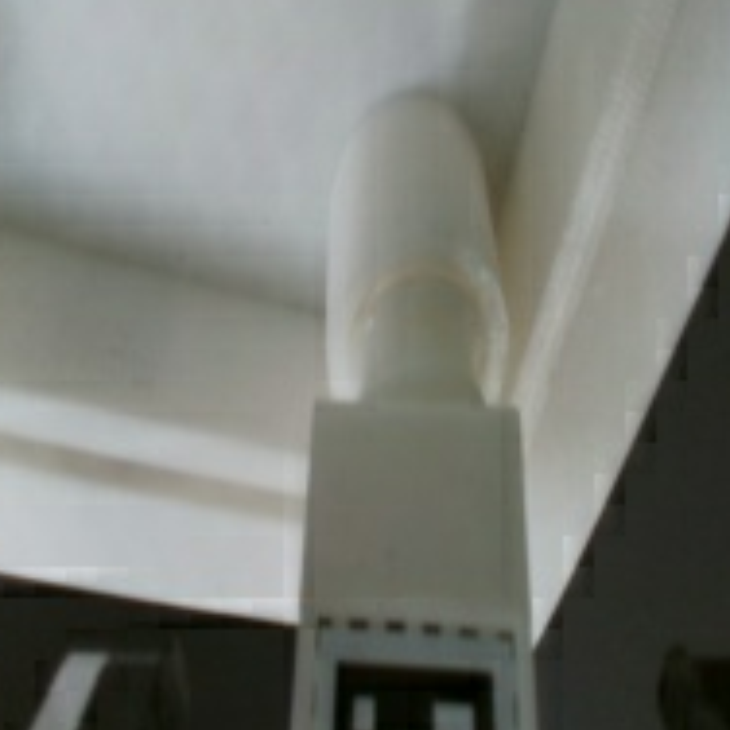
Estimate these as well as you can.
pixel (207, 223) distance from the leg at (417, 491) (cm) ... 6
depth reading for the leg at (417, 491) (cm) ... 9
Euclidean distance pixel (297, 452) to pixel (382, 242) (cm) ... 3
